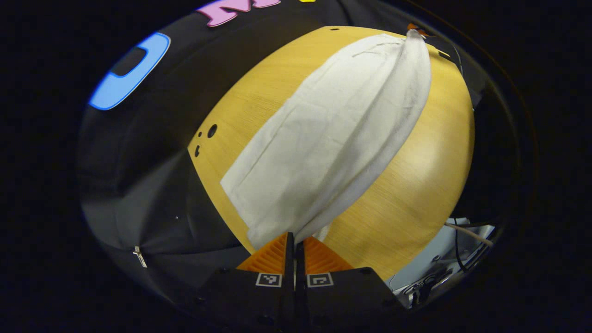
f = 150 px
Operator: How far back from the lens is the table at (416, 185)?
Robot: 154 mm or so.
Operator: Distance of the point at (412, 206) from the lens?
Robot: Approximately 150 mm.
Operator: How far off is the point at (265, 107) from whoever took this picture?
Robot: It's 335 mm away.
Operator: Need the closer of the point at (253, 238) and the point at (239, 175) to the camera.
Robot: The point at (253, 238) sits closer.
Operator: Does the gap between the lens and the point at (335, 270) exceed 30 mm? (yes/no)
Robot: yes
Operator: What is the distance between the camera and the point at (279, 129)?
Robot: Estimated at 275 mm.
Operator: Roughly how far is the table at (416, 185) from the point at (253, 238) in the actual scene?
Robot: I'd say 280 mm.
Operator: Using depth, how far is the point at (279, 129) from the point at (265, 107)?
Robot: The distance is about 113 mm.
